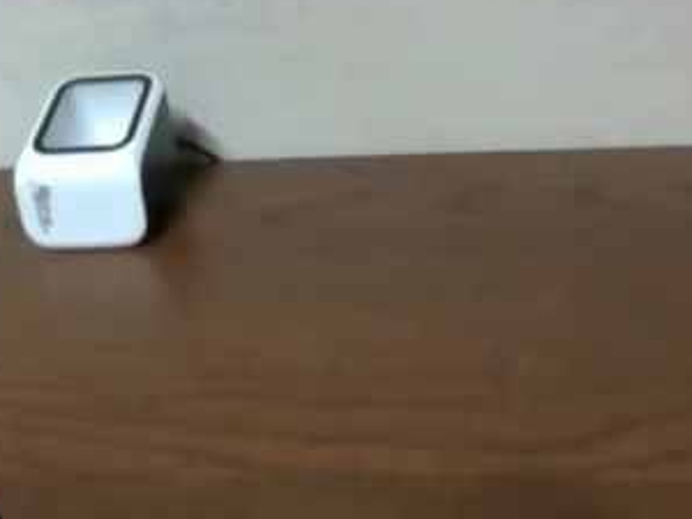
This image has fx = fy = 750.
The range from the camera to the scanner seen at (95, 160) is 49 cm.
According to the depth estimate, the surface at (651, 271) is 44 cm from the camera.
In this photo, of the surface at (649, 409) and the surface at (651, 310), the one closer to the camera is the surface at (649, 409).
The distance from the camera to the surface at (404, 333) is 41 cm.
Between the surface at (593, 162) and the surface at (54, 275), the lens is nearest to the surface at (54, 275).
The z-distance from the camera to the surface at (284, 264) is 48 cm.
